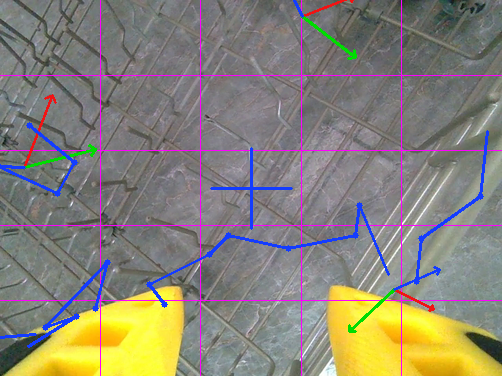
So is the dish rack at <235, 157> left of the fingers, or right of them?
left
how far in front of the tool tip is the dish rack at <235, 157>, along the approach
23.8 cm
